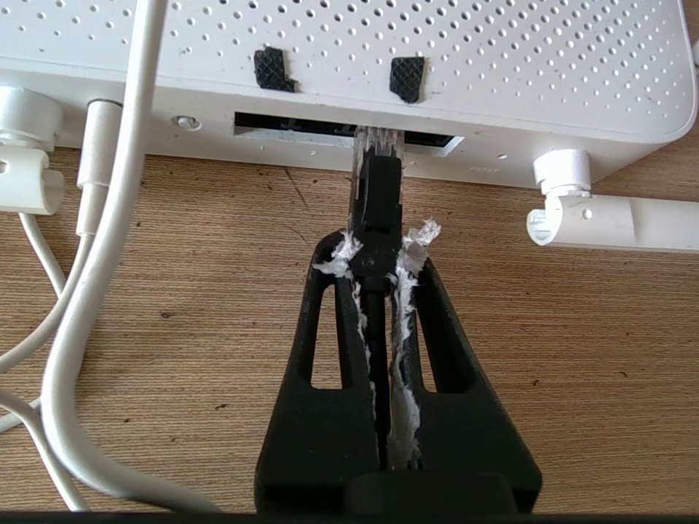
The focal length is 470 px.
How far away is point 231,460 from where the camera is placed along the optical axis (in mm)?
108

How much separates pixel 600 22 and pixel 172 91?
110 mm

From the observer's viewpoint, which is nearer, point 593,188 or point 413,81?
point 413,81

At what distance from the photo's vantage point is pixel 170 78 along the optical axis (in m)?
0.093

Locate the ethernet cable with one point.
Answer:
(378, 193)

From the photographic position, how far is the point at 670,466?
138 millimetres

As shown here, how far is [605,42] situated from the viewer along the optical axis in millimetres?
125

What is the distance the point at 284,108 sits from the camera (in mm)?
102

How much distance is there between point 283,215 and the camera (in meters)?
0.125

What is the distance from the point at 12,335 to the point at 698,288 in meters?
0.197

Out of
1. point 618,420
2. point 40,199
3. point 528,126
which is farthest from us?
point 618,420

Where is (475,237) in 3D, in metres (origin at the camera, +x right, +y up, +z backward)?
(0.036, 0.007, -0.140)

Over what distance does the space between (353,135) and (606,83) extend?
6.6 cm

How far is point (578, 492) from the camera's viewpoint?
12.9cm

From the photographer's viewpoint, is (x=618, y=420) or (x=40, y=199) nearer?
(x=40, y=199)

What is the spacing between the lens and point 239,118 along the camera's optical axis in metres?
0.109

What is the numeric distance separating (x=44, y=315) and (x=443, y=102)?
10.5 cm

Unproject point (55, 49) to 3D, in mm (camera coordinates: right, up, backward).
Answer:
(-57, 41, -89)
